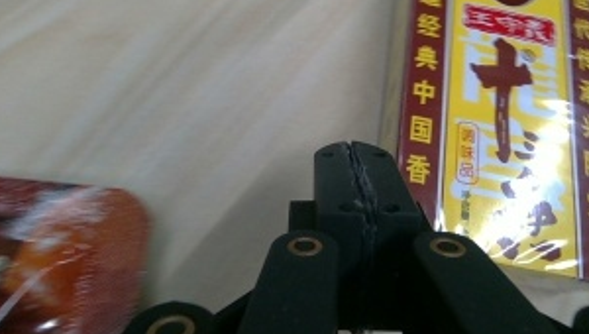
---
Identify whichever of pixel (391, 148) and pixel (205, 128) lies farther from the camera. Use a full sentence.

Comparing pixel (205, 128) and pixel (391, 148), the more distant object is pixel (205, 128).

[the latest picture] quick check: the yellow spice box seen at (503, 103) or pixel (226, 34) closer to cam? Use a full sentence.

Depth-wise, of the yellow spice box seen at (503, 103) and pixel (226, 34), the nearer is the yellow spice box seen at (503, 103).

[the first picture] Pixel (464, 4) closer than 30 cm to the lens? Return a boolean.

true

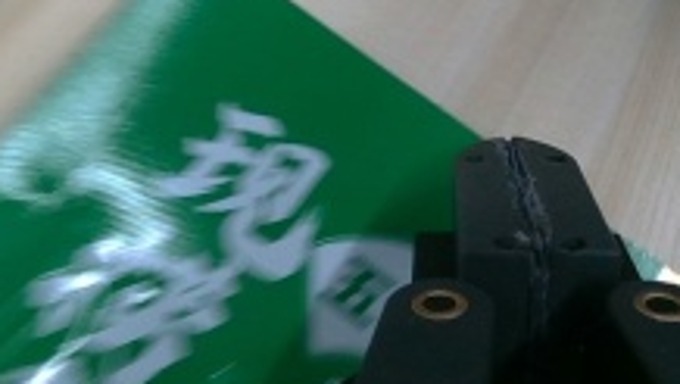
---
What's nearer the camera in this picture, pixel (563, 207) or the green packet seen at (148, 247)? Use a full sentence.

Of pixel (563, 207) and the green packet seen at (148, 247), the one in front from the camera's view is pixel (563, 207).

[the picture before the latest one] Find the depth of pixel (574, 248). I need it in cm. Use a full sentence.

The z-distance from the camera to pixel (574, 248) is 10.9 cm.

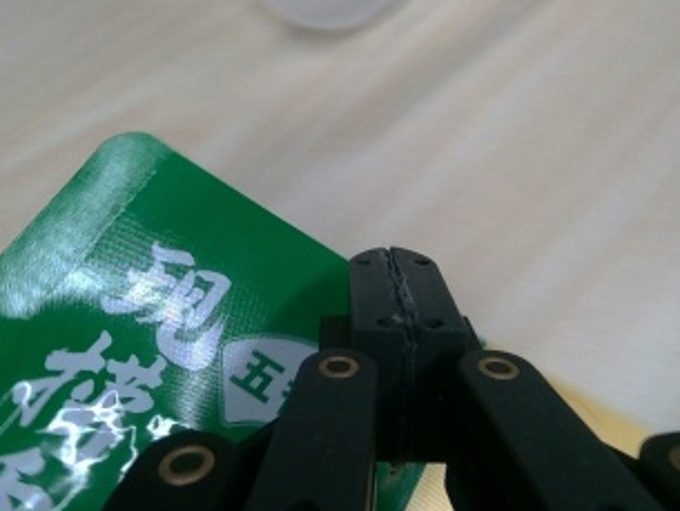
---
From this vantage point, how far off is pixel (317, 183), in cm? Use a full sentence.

Pixel (317, 183) is at a depth of 12.7 cm.

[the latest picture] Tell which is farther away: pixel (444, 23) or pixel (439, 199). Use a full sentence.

Of pixel (444, 23) and pixel (439, 199), the camera is farther from pixel (444, 23).

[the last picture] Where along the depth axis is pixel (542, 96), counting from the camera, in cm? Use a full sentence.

The depth of pixel (542, 96) is 14.0 cm.

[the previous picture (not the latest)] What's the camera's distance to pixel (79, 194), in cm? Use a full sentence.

The z-distance from the camera to pixel (79, 194) is 12.9 cm.

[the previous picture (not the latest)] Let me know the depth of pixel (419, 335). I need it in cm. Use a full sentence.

As far as I can tell, pixel (419, 335) is 6.7 cm from the camera.

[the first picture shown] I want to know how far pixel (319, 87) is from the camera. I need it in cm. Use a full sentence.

The scene depth at pixel (319, 87) is 13.8 cm.

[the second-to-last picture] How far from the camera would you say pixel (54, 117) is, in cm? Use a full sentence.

The estimated depth of pixel (54, 117) from the camera is 13.6 cm.

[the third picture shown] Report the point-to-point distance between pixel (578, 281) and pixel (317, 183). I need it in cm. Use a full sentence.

The distance of pixel (578, 281) from pixel (317, 183) is about 7.1 cm.

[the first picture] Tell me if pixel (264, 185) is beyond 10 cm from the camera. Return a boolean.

true

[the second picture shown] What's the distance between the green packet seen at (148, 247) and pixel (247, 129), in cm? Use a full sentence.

The segment joining the green packet seen at (148, 247) and pixel (247, 129) has a length of 2.8 cm.

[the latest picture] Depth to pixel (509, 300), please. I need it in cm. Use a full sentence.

The range from the camera to pixel (509, 300) is 11.8 cm.

